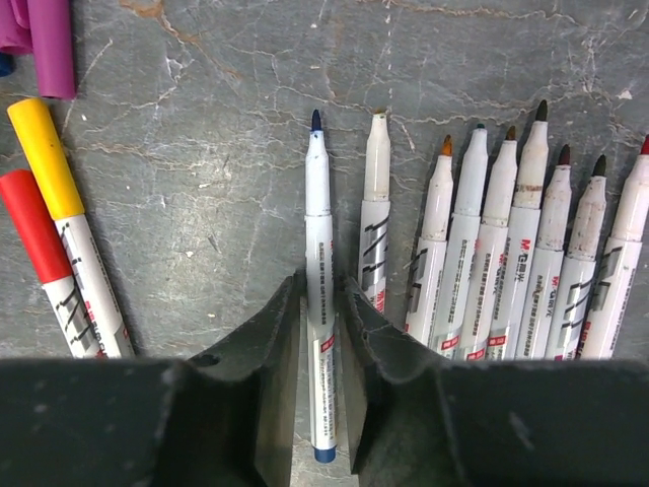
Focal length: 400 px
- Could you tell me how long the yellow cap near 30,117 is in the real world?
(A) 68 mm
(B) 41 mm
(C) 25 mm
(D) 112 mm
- B
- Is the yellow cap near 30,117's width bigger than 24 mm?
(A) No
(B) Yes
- A
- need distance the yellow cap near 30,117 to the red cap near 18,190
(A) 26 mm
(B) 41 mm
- A
